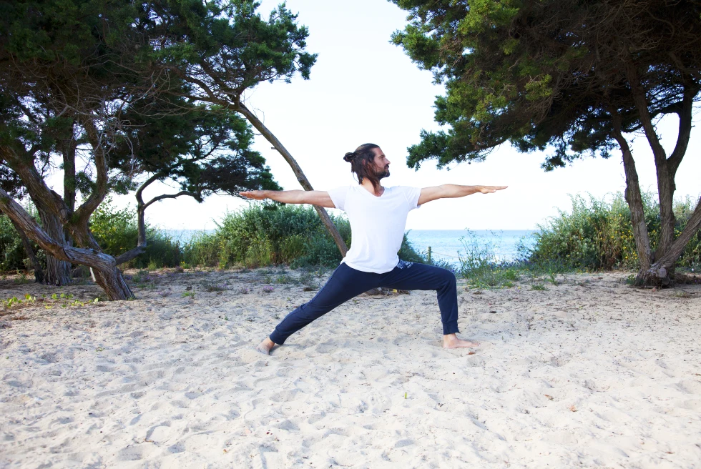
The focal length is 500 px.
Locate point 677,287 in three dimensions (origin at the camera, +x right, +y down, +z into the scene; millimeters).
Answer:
(5214, 840, 8008)

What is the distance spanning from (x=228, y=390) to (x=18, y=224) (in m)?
5.16

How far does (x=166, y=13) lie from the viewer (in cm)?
680

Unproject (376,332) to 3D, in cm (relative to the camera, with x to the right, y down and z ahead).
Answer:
(27, 102, 526)

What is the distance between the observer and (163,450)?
264 cm

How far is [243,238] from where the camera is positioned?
15.1 metres

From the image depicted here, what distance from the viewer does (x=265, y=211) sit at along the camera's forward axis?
1483cm

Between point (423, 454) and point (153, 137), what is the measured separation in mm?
7659

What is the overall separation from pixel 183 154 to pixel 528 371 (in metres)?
7.58

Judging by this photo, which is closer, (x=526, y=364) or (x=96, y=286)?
(x=526, y=364)

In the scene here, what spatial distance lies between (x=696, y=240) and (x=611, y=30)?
25.2ft

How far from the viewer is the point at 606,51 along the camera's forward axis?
20.5 ft

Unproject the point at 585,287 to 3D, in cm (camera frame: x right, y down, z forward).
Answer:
(374, 85, 797)

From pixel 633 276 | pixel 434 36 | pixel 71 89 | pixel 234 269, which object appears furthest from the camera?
pixel 234 269

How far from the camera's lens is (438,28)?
19.4ft

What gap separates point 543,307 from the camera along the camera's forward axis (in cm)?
627

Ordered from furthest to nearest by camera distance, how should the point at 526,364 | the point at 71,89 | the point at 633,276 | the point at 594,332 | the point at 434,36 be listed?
1. the point at 633,276
2. the point at 71,89
3. the point at 434,36
4. the point at 594,332
5. the point at 526,364

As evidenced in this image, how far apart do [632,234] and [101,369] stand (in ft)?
38.3

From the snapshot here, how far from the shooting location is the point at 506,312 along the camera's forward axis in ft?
19.4

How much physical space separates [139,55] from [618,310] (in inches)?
264

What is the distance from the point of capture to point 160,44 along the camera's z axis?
689cm

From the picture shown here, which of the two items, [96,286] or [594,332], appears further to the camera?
[96,286]

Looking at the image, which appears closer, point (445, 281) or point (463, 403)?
point (463, 403)
